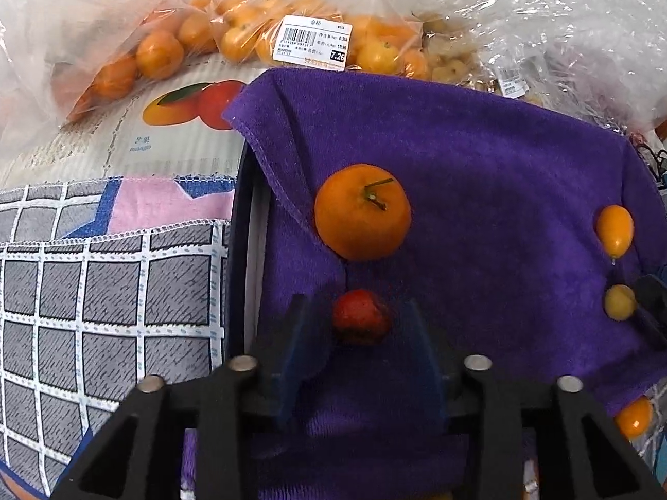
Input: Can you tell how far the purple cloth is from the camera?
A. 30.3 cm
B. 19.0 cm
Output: B
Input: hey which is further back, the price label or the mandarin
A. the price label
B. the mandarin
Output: A
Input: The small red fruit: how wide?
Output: 2.2 cm
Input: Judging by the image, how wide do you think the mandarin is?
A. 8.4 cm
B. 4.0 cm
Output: B
